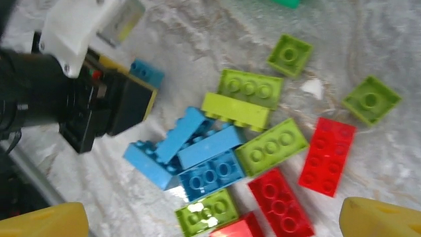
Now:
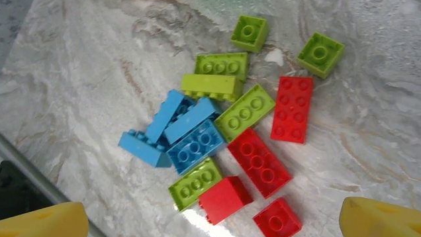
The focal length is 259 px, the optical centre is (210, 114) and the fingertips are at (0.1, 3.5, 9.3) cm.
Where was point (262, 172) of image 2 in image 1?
[283, 220]
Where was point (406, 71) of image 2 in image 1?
out of view
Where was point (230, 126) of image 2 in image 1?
[252, 158]
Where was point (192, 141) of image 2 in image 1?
[208, 169]
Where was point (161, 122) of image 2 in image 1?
[176, 142]
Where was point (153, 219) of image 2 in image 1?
[154, 236]
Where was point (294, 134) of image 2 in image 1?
[324, 185]
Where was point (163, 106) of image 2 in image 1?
[179, 124]
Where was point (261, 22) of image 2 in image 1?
[307, 48]
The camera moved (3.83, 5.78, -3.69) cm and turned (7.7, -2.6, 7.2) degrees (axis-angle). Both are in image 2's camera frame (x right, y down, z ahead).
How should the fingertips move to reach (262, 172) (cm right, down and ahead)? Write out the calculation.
Same point in image 1: (283, 220)
Lens distortion: small
Without the rotation = (283, 220) rotated by (-7.7, 2.6, -7.2) degrees = (317, 253)
Parallax in y = 253 - 172 = 81 px
Pixels from centre = 253 - 114 = 139 px
Depth = (focal length · move down - pixels from centre · move ahead) / parallax = (259 · 5.78 - 139 · (-3.69)) / 81 = (1497.02 - (-512.91)) / 81 = 2009.93 / 81 = 24.8 cm
Right of the camera = (x - centre x) · depth / focal length = (262 - 210) · 24.8 / 259 = 5.0 cm
Down from the camera = (y - centre y) · depth / focal length = (172 - 114) · 24.8 / 259 = 5.6 cm
From the fingertips = (right, down, depth) - fingertips = (5.0, 5.6, 24.8) - (0.1, 3.5, 9.3) = (4.9, 2.1, 15.5) cm
If I closed now, would that point be between the fingertips? no
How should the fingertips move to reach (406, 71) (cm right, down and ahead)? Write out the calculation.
Same point in image 1: out of view, so can't triangulate
Depth ≈ 23.0 cm
Right of the camera ≈ 17.6 cm
Down from the camera ≈ -3.8 cm
From the fingertips = (right, down, depth) - fingertips = (17.6, -3.8, 23.0) - (0.1, 3.5, 9.3) = (17.5, -7.3, 13.7) cm
If I closed now, would that point be between the fingertips? no
